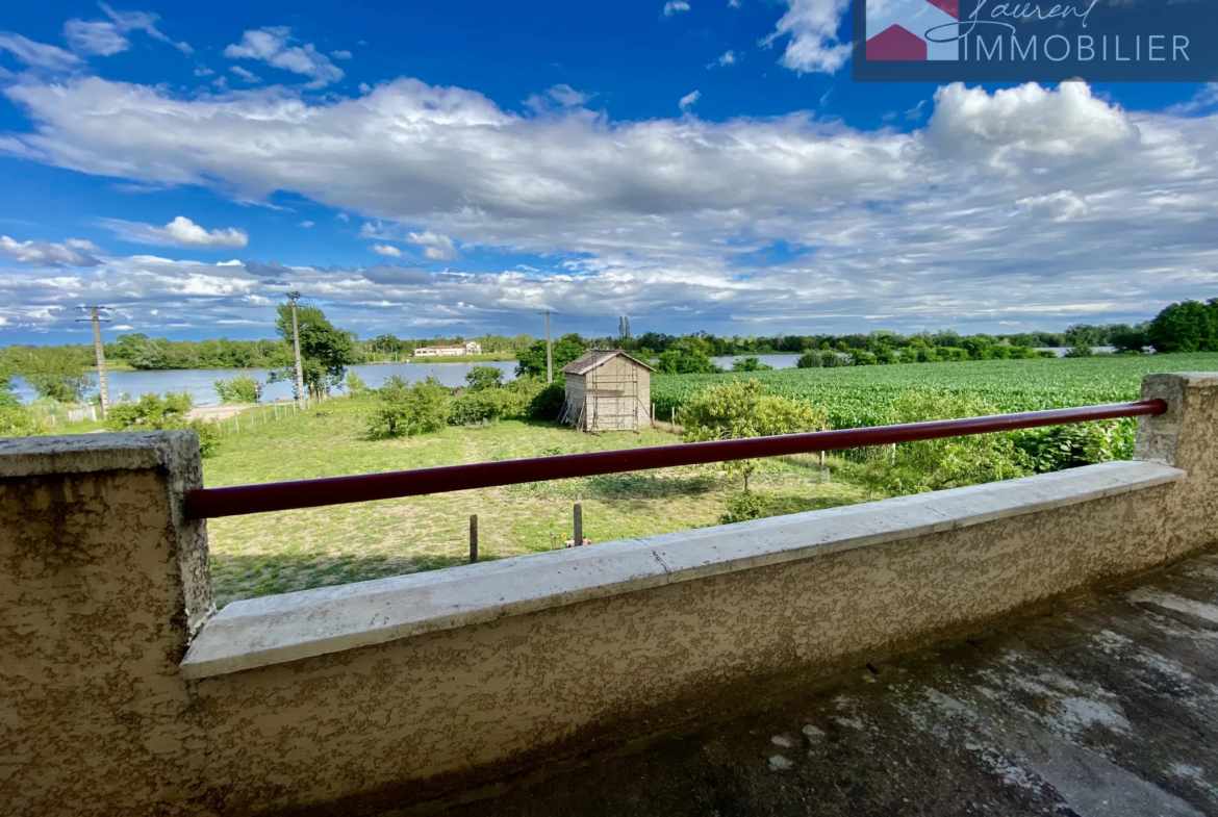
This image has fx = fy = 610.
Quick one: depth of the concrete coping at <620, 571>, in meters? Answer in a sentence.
The concrete coping at <620, 571> sits 1.87 m from the camera.
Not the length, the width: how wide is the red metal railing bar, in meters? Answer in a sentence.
For the red metal railing bar, the width is 0.07 m.
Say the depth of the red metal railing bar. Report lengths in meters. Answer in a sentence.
The camera is separated from the red metal railing bar by 1.85 m.
